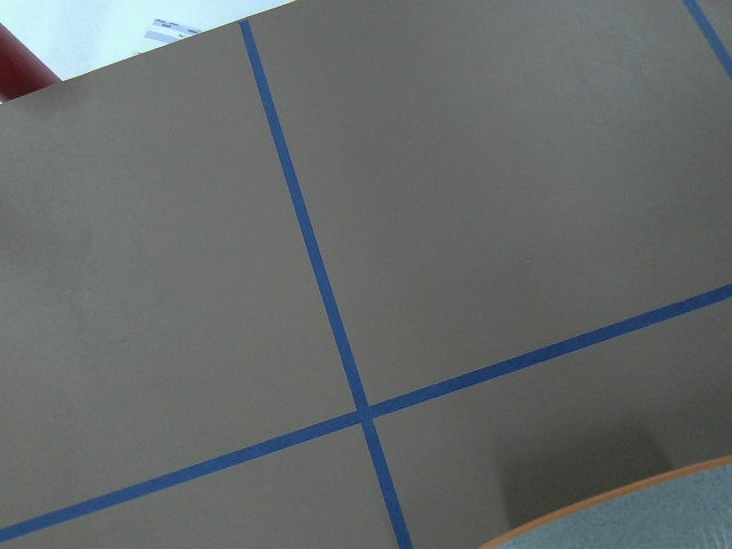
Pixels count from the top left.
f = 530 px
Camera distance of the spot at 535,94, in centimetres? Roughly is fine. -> 48 centimetres
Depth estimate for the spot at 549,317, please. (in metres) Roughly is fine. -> 0.43 metres
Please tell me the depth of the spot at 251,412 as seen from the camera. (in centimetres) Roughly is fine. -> 43 centimetres
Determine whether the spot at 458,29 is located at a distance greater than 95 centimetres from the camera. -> no
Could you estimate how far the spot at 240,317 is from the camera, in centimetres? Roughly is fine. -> 46 centimetres
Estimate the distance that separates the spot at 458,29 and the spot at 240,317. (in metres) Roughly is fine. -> 0.34 metres
